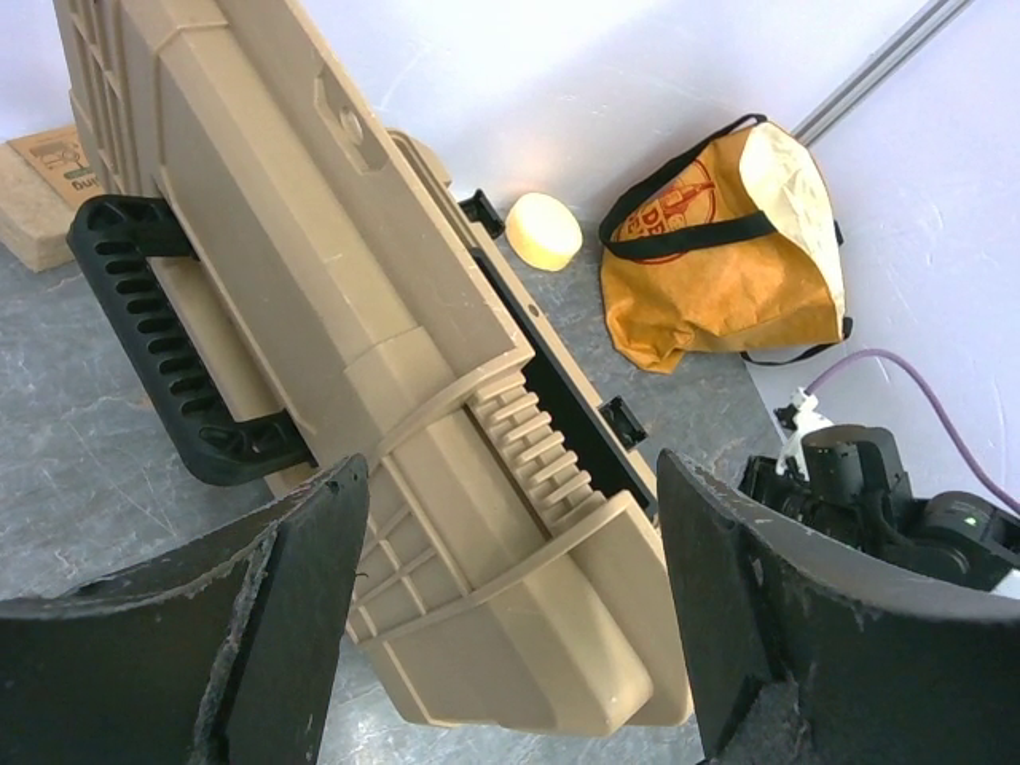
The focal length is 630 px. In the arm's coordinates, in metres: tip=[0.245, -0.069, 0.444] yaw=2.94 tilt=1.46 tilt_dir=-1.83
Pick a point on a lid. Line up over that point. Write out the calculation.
Lid: pixel (399, 319)
Where the gripper would land: (421, 543)
Offset right in the image ≈ -0.021 m
Offset up in the image ≈ 0.068 m
Image right, in the arm's axes = (cos(yaw), sin(yaw)) = (cos(2.94), sin(2.94)) = (-0.980, 0.200)
Image up, in the arm's axes = (-sin(yaw), cos(yaw)) = (-0.200, -0.980)
Move = offset right · image right + offset up · image up = -0.021 · (-0.980, 0.200) + 0.068 · (-0.200, -0.980) = (0.007, -0.071) m
Goal = tip + move = (0.245, -0.069) + (0.007, -0.071) = (0.252, -0.140) m
Length of the move = √(0.007² + (-0.071)²) = 0.071 m
Lined up already (within 0.02 m)? 0.071 ≥ 0.02, so no
